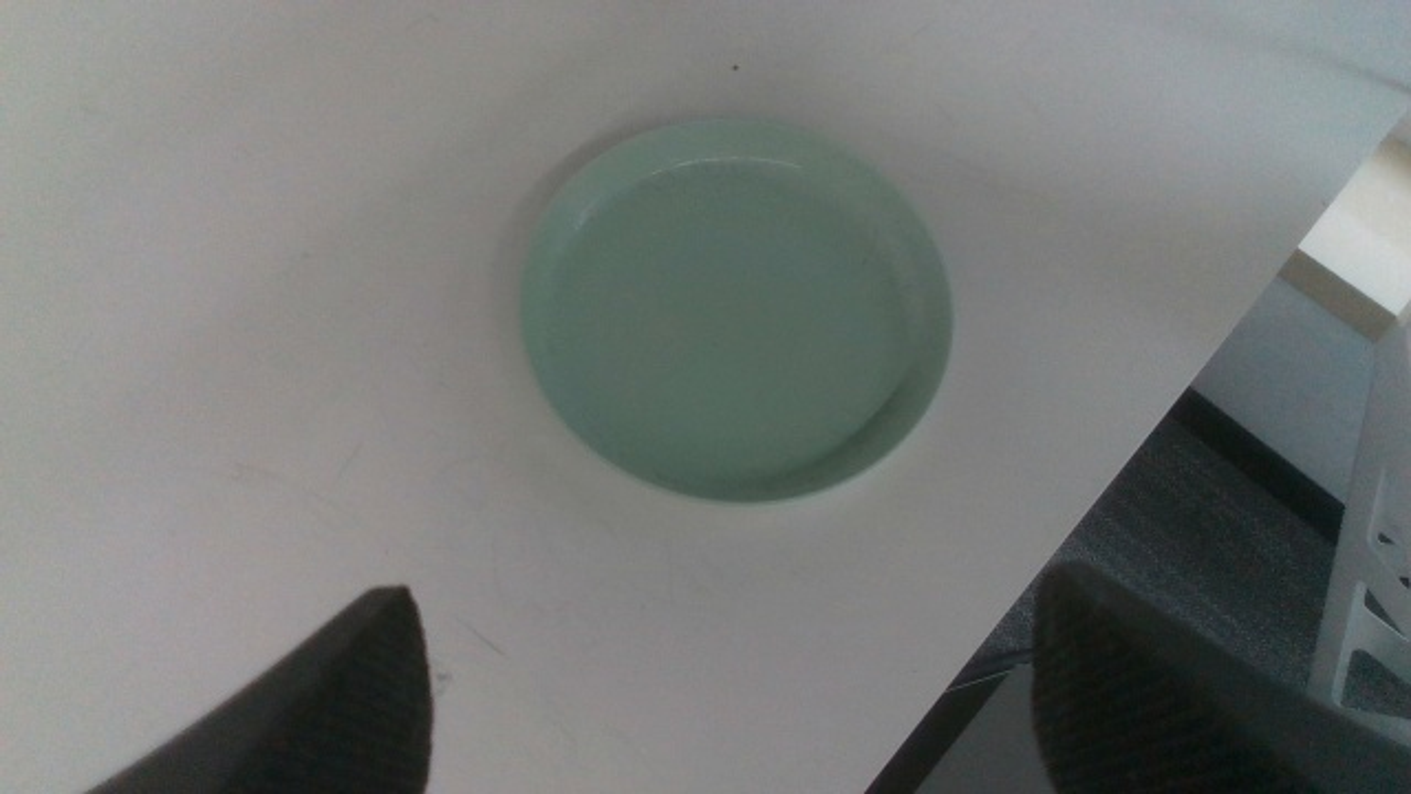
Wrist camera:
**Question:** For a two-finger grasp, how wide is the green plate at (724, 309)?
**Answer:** roughly 18.5 centimeters

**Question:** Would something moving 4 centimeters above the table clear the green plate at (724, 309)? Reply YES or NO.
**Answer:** YES

